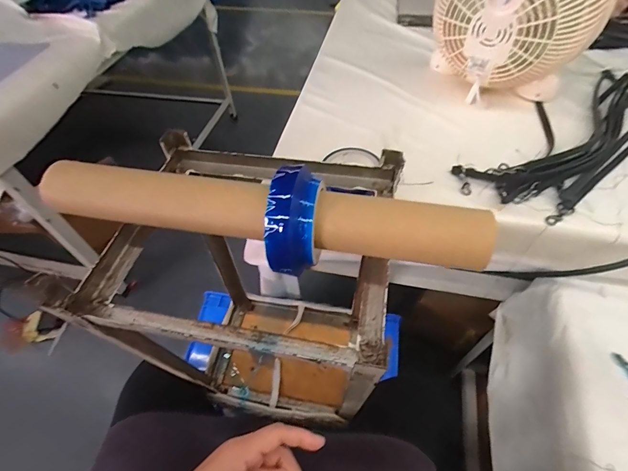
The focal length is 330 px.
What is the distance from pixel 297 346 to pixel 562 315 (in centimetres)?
44.8

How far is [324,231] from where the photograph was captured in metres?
0.336

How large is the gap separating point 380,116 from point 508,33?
233 mm

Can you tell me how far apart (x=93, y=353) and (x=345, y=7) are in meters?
1.618

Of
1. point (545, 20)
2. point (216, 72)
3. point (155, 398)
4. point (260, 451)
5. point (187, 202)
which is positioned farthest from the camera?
point (216, 72)

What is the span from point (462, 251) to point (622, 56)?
844mm

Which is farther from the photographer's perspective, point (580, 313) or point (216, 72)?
point (216, 72)

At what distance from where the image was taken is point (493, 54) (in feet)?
1.891

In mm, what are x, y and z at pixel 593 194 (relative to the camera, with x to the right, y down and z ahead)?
(425, -63, 507)

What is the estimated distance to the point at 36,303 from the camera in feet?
4.380

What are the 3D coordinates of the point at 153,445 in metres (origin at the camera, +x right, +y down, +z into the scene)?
(-0.259, 0.339, 0.538)

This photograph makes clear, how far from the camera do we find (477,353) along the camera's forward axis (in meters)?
0.890

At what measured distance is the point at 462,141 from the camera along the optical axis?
592 millimetres

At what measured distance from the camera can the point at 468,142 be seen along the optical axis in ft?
1.941

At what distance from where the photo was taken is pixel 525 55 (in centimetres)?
55.4

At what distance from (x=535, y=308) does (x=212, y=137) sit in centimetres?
179.9

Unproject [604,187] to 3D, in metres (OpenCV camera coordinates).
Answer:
(0.452, -0.074, 0.518)

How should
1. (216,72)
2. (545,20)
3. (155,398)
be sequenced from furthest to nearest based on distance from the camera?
(216,72), (155,398), (545,20)

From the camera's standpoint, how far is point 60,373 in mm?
1418

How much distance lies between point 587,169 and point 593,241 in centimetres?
13.5

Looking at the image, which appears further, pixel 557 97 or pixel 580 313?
pixel 557 97

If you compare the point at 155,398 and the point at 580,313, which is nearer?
the point at 580,313

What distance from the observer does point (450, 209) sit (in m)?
0.323
